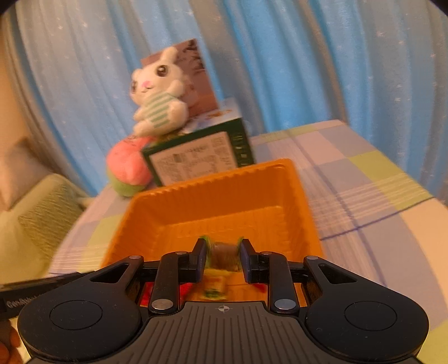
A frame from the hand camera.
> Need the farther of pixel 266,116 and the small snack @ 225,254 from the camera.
pixel 266,116
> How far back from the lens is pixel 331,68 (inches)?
roughly 16.9 in
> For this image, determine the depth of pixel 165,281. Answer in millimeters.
roughly 70 mm
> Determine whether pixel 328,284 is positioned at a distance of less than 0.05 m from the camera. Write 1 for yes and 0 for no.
0
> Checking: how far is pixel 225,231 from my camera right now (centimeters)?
roughly 31.2 cm
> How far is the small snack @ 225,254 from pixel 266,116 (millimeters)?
roughly 605 mm
